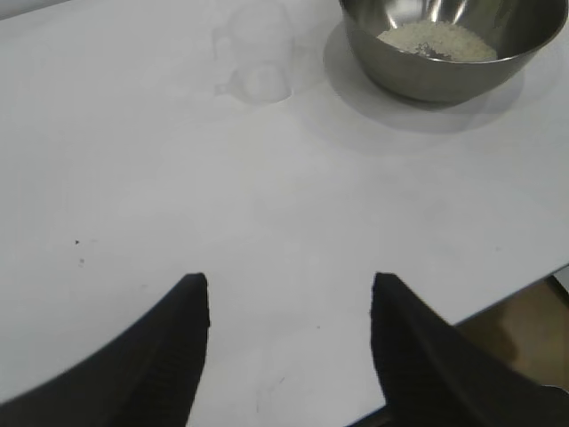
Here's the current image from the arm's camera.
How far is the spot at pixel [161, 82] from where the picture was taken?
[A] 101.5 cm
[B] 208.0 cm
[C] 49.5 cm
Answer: C
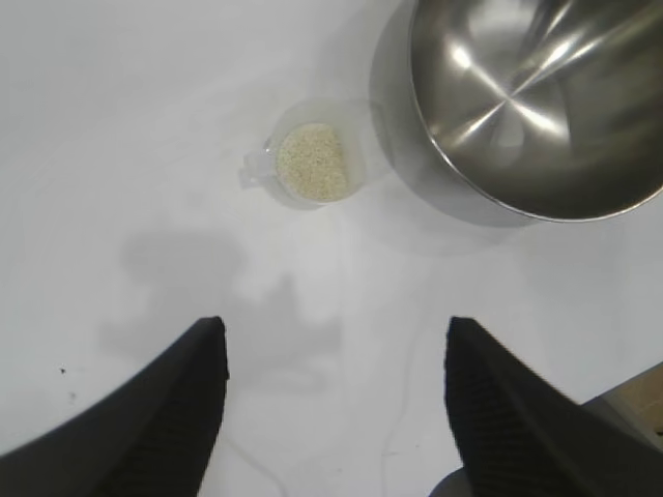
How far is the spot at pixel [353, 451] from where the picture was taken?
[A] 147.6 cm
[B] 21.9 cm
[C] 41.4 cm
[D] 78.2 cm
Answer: C
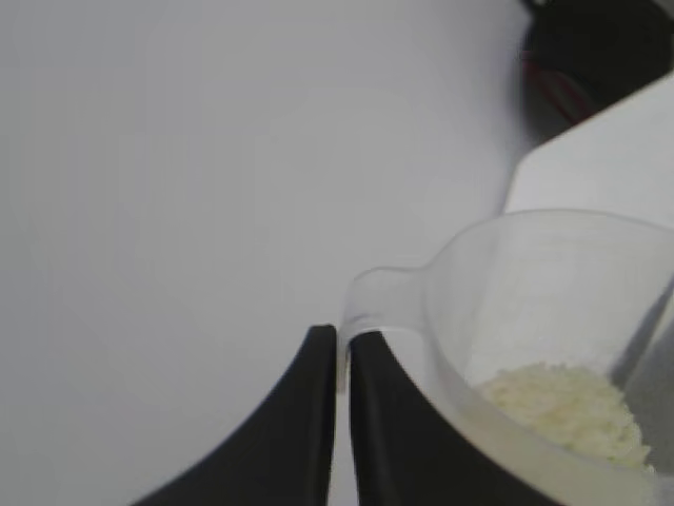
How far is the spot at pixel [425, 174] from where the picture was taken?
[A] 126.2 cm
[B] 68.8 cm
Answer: B
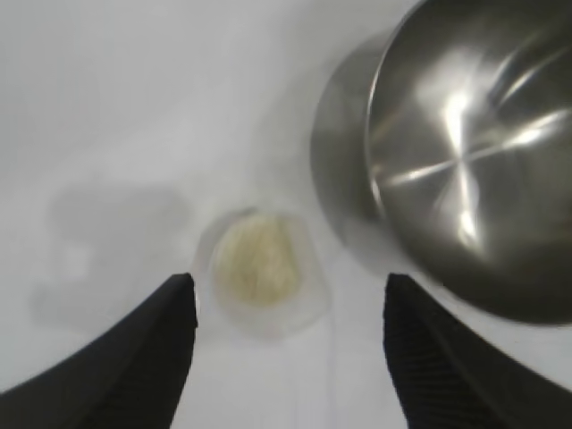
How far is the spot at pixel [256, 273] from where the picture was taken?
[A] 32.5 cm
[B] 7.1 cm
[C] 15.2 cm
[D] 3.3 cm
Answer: A
